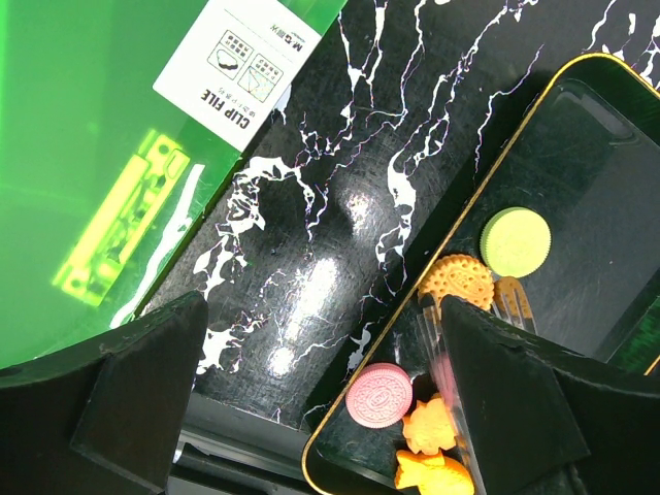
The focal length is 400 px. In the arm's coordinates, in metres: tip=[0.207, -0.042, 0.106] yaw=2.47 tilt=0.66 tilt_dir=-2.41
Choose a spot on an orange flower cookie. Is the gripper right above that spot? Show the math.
Orange flower cookie: pixel (459, 275)
Where the gripper would land: (306, 248)
Offset right in the picture ≈ 0.092 m
Offset up in the picture ≈ -0.015 m
Picture right, in the arm's axes = (cos(yaw), sin(yaw)) = (cos(2.47), sin(2.47)) = (-0.783, 0.622)
Picture up, in the arm's axes = (-sin(yaw), cos(yaw)) = (-0.622, -0.783)
Move = offset right * picture right + offset up * picture up = 0.092 * (-0.783, 0.622) + (-0.015) * (-0.622, -0.783) = (-0.063, 0.069) m
Goal = tip + move = (0.207, -0.042) + (-0.063, 0.069) = (0.144, 0.027) m
Length of the move = sqrt((-0.063)^2 + 0.069^2) = 0.093 m
Lined up (within 0.02 m)? 0.093 >= 0.02, so no
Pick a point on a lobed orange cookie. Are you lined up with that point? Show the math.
Lobed orange cookie: pixel (436, 474)
Where the gripper would land: (306, 248)
Offset right in the picture ≈ 0.088 m
Offset up in the picture ≈ -0.156 m
Picture right, in the arm's axes = (cos(yaw), sin(yaw)) = (cos(2.47), sin(2.47)) = (-0.783, 0.622)
Picture up, in the arm's axes = (-sin(yaw), cos(yaw)) = (-0.622, -0.783)
Move = offset right * picture right + offset up * picture up = 0.088 * (-0.783, 0.622) + (-0.156) * (-0.622, -0.783) = (0.028, 0.177) m
Goal = tip + move = (0.207, -0.042) + (0.028, 0.177) = (0.235, 0.135) m
Length of the move = sqrt(0.028^2 + 0.177^2) = 0.179 m
Lined up (within 0.02 m)? 0.179 >= 0.02, so no
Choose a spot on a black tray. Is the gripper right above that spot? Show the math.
Black tray: pixel (581, 160)
Where the gripper would land: (306, 248)
Offset right in the picture ≈ 0.174 m
Offset up in the picture ≈ 0.056 m
Picture right, in the arm's axes = (cos(yaw), sin(yaw)) = (cos(2.47), sin(2.47)) = (-0.783, 0.622)
Picture up, in the arm's axes = (-sin(yaw), cos(yaw)) = (-0.622, -0.783)
Move = offset right * picture right + offset up * picture up = 0.174 * (-0.783, 0.622) + 0.056 * (-0.622, -0.783) = (-0.171, 0.064) m
Goal = tip + move = (0.207, -0.042) + (-0.171, 0.064) = (0.036, 0.022) m
Length of the move = sqrt((-0.171)^2 + 0.064^2) = 0.183 m
Lined up (within 0.02 m)? 0.183 >= 0.02, so no
